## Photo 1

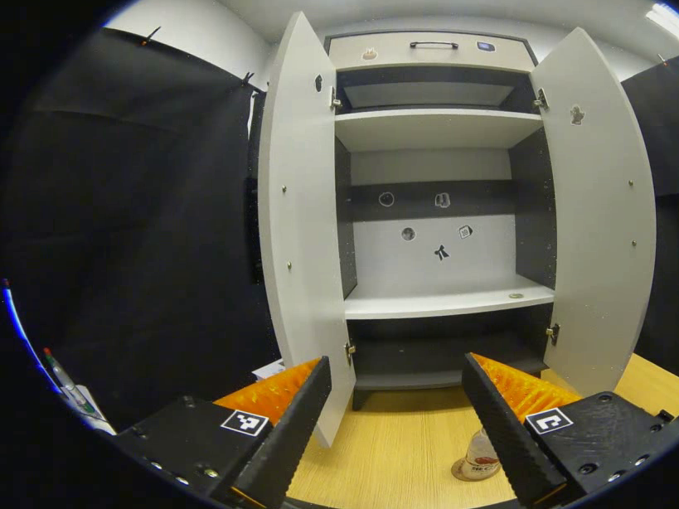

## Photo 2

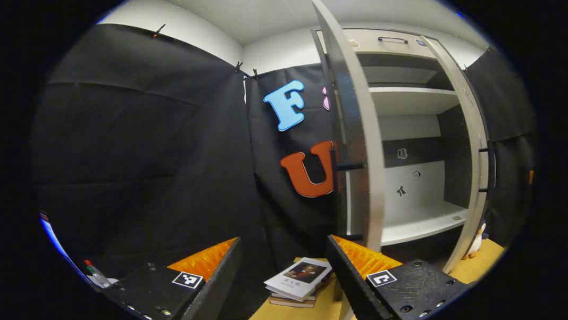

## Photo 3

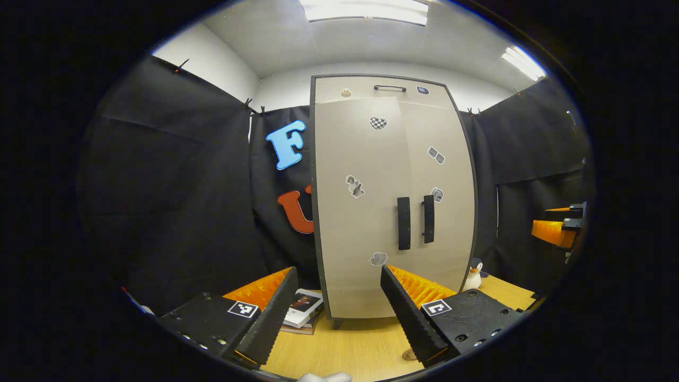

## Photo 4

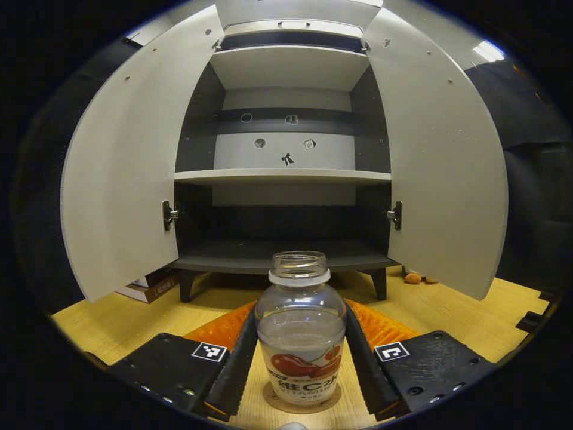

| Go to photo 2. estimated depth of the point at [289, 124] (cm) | 95.0 |
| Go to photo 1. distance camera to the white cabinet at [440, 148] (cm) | 64.1 |
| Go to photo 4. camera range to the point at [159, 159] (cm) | 27.1 |
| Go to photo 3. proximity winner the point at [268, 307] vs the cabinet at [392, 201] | point at [268, 307] |
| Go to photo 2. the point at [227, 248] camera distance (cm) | 12.2 |
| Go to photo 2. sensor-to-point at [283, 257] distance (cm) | 95.4 |
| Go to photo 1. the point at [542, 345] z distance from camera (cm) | 44.6 |
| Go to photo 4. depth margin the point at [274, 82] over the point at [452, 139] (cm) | 35.4 |
